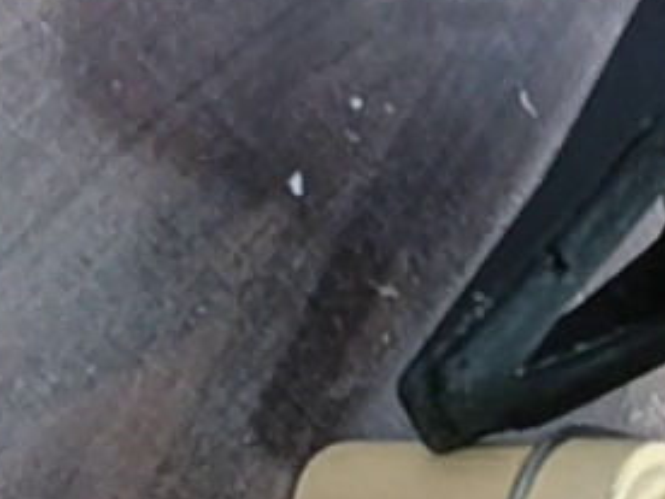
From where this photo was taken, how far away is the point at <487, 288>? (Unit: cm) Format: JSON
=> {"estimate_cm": 9.8}
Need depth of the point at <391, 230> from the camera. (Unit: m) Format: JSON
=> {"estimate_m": 0.150}
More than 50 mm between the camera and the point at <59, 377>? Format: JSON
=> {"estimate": true}
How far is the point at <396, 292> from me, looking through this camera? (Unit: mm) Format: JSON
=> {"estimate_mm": 148}
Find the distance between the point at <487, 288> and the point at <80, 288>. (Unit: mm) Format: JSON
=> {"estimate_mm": 58}
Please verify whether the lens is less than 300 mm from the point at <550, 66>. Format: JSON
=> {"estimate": true}
